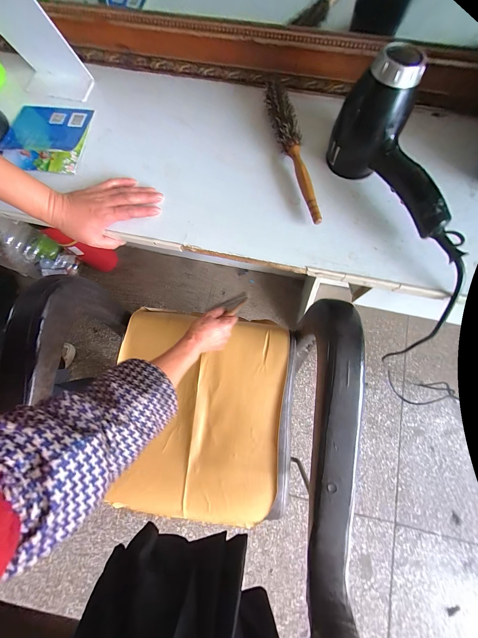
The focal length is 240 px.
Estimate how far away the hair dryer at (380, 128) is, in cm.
32.4
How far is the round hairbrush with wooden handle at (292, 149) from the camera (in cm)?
36.4
